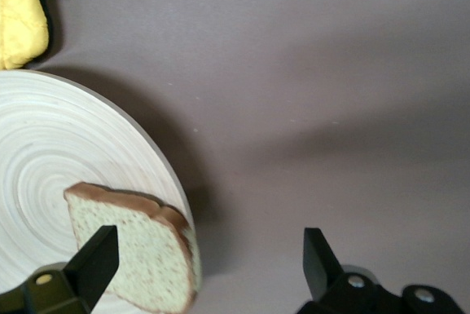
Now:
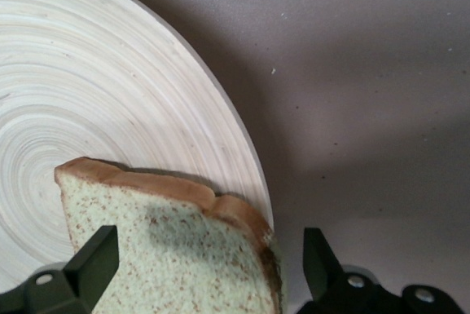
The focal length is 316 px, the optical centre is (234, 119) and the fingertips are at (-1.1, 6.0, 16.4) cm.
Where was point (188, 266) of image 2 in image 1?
[144, 248]
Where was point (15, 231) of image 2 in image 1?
[36, 230]
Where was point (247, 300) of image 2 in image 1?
[175, 266]
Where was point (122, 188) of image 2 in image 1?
[105, 203]
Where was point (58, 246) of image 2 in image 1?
[66, 239]
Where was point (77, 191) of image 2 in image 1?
[78, 204]
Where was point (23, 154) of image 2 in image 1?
[41, 180]
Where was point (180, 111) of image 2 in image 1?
[137, 158]
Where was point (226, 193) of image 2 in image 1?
[166, 205]
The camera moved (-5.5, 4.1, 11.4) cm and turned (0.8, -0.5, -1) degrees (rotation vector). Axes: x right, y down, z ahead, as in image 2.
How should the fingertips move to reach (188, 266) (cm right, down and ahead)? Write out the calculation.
Match in image 1: (144, 248)
Lens distortion: small
Without the rotation = (144, 248) rotated by (-0.8, 0.5, 1) degrees = (144, 251)
Parallax in x = 144 - 188 = -44 px
Pixels from centre = 144 - 234 = -90 px
Depth = (focal length * move right - pixels from centre * move ahead) / parallax = (316 * (-5.5) - (-90) * 11.4) / (-44) = (-1738 - (-1026)) / (-44) = -712 / (-44) = 16.2 cm
Right of the camera = (x - centre x) * depth / focal length = (188 - 234) * 16.2 / 316 = -2.4 cm
Down from the camera = (y - centre y) * depth / focal length = (266 - 119) * 16.2 / 316 = 7.5 cm
Offset = (right, down, depth) - fingertips = (-2.4, 7.5, 16.2) - (-1.1, 6.0, 16.4) = (-1.3, 1.5, -0.2) cm
Between the fingers? maybe
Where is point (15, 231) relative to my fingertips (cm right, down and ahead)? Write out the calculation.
Match in image 1: (36, 230)
Lens distortion: small
Without the rotation = (36, 230) rotated by (-0.8, 0.5, 1) degrees = (37, 231)
Parallax in x = 37 - 15 = 22 px
Pixels from centre = 37 - 234 = -197 px
Depth = (focal length * move right - pixels from centre * move ahead) / parallax = (316 * (-5.5) - (-197) * 11.4) / 22 = (-1738 - (-2245.8)) / 22 = 507.8 / 22 = 23.1 cm
Right of the camera = (x - centre x) * depth / focal length = (15 - 234) * 23.1 / 316 = -16.0 cm
Down from the camera = (y - centre y) * depth / focal length = (231 - 119) * 23.1 / 316 = 8.2 cm
Offset = (right, down, depth) - fingertips = (-16.0, 8.2, 23.1) - (-1.1, 6.0, 16.4) = (-14.9, 2.2, 6.7) cm
Between the fingers? no
